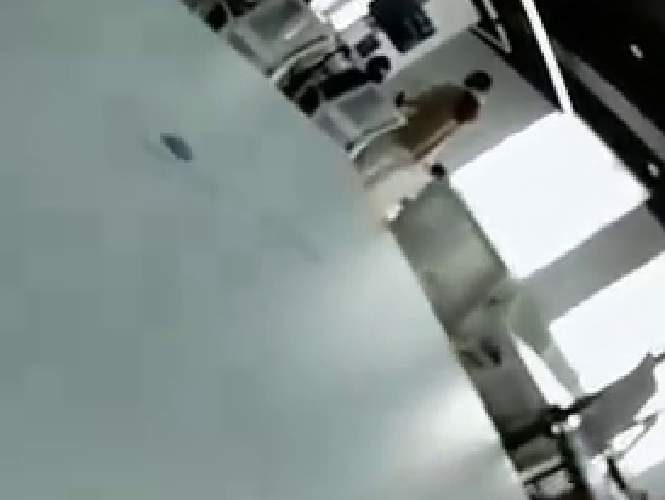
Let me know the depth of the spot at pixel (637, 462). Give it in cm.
Depth: 353.1 cm.
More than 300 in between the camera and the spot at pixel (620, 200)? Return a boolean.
False
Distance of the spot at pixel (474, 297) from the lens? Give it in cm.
It's about 167.5 cm away.
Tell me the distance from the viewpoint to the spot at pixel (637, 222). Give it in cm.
Approximately 471.4 cm.
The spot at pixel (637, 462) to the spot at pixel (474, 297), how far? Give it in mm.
It's about 3218 mm.
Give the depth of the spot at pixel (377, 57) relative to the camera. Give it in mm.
I'd estimate 3470 mm.
